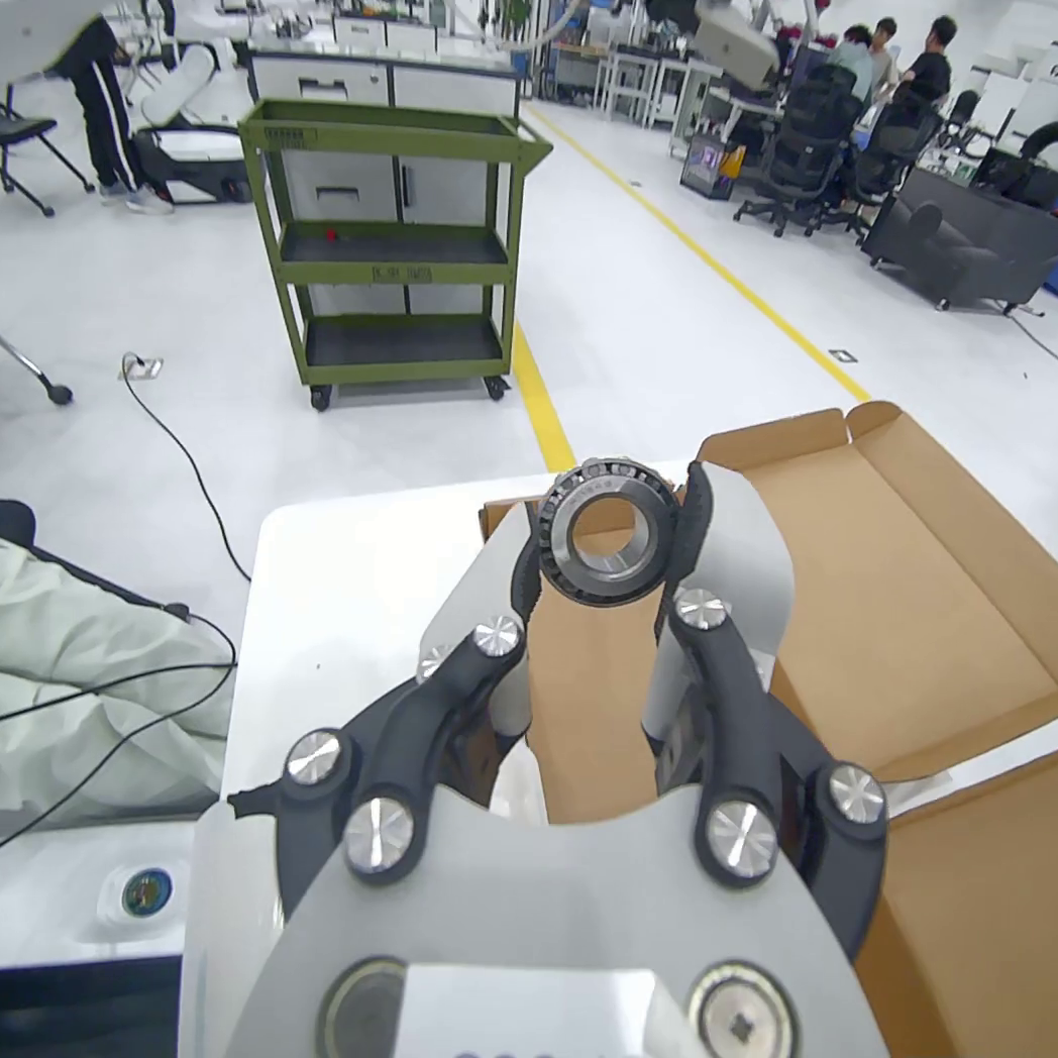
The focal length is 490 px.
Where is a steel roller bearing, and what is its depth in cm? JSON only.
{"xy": [618, 578], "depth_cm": 12.0}
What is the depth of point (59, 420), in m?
1.329
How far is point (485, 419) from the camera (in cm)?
155.7
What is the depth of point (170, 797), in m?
0.582
